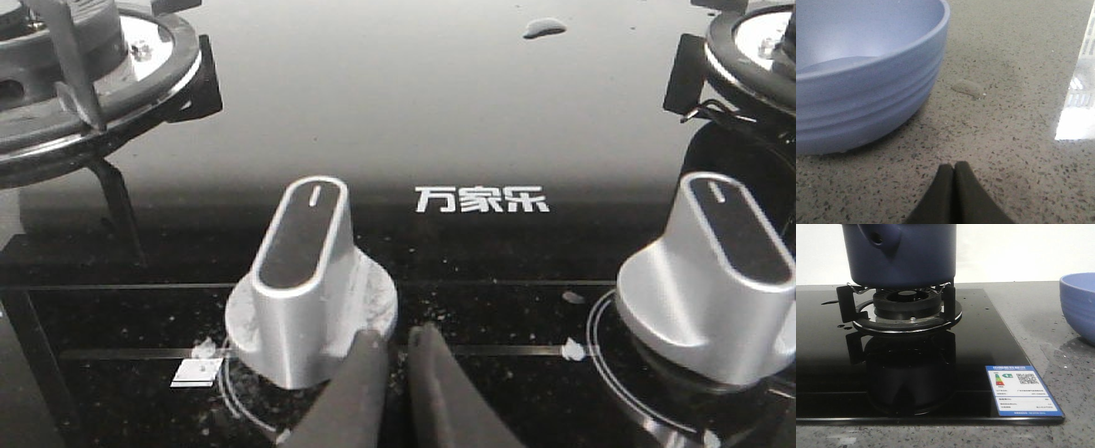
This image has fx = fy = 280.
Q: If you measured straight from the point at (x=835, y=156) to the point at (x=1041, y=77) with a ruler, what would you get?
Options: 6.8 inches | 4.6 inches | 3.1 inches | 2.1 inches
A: 6.8 inches
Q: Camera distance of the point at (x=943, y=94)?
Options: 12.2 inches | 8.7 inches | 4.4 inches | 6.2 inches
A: 8.7 inches
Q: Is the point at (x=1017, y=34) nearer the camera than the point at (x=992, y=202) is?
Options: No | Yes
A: No
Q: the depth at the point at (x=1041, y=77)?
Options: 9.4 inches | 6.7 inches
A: 9.4 inches
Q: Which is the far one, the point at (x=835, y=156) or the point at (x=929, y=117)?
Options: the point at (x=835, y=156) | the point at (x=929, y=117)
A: the point at (x=929, y=117)
